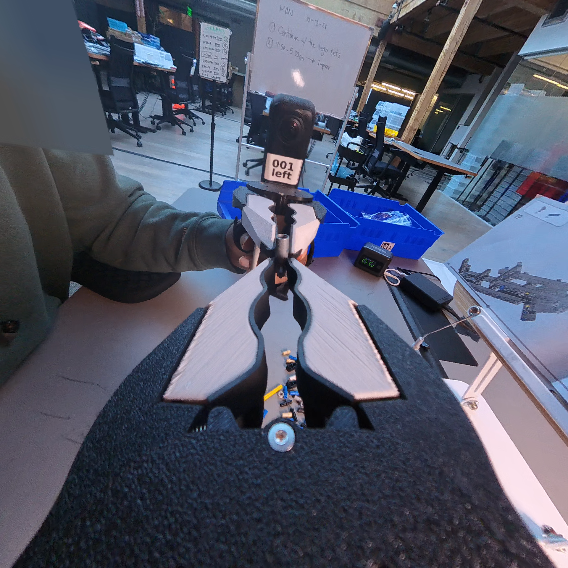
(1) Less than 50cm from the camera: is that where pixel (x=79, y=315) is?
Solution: Yes
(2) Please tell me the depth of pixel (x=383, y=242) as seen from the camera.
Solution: Approx. 67.2cm
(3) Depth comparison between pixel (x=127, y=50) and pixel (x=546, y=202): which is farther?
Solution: Pixel (x=127, y=50)
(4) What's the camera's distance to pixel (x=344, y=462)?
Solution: Approx. 4.8cm
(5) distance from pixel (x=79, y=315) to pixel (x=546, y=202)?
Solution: Approx. 61.3cm
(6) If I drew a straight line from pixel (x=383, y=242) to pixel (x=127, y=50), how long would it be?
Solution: Approx. 365.3cm
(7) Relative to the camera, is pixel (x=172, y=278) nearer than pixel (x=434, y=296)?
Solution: Yes
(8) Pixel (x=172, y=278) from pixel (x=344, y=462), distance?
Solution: Approx. 42.4cm
